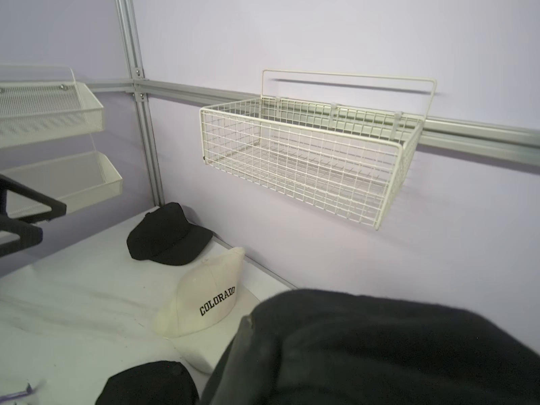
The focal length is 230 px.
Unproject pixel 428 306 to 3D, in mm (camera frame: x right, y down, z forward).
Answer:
(53, 33, 81)

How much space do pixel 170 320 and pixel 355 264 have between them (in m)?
0.38

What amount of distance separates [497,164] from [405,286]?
0.749 ft

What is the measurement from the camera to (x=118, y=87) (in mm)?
624

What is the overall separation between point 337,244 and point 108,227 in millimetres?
746

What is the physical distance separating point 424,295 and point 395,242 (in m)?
0.10

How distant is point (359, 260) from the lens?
46.2 centimetres

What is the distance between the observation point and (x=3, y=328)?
16.63 inches

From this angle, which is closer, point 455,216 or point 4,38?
point 455,216

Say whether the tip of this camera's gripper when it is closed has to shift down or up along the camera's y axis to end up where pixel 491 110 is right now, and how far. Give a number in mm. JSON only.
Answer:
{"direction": "up", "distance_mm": 149}

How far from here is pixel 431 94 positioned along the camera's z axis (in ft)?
0.95

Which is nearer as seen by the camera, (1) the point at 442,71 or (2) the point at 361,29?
(1) the point at 442,71

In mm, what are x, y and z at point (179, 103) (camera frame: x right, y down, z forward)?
(-254, -258, 616)

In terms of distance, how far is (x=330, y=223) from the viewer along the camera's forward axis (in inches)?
18.58

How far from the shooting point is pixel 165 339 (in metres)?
0.44

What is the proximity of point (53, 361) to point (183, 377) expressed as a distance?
0.877 feet

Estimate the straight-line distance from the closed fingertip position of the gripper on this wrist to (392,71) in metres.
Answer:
0.35

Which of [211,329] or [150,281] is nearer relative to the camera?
[211,329]

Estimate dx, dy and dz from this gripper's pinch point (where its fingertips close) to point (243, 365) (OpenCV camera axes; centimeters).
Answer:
(-0.2, -0.4, -2.8)

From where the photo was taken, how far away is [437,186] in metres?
0.35

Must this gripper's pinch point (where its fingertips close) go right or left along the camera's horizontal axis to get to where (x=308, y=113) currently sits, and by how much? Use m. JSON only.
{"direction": "right", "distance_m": 0.069}

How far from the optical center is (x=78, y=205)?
20.98 inches

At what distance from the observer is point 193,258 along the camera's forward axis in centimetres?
61.0

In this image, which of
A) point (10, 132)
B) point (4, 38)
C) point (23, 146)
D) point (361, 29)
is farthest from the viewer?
point (23, 146)

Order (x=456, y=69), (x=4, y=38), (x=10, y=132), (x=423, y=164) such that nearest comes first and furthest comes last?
(x=456, y=69)
(x=423, y=164)
(x=10, y=132)
(x=4, y=38)

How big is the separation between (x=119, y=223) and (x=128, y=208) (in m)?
0.06

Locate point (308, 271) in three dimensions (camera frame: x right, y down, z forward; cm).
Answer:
(9.0, 15.3, 55.0)
